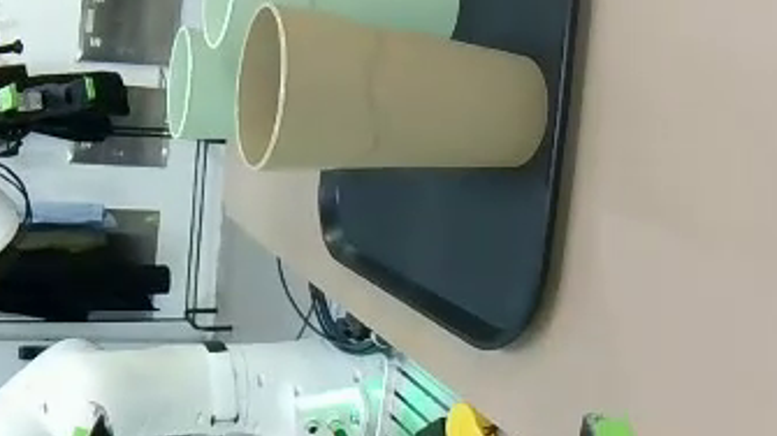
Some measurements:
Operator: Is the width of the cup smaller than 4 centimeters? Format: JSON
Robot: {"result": false}
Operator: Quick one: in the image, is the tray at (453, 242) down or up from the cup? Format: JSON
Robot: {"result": "down"}
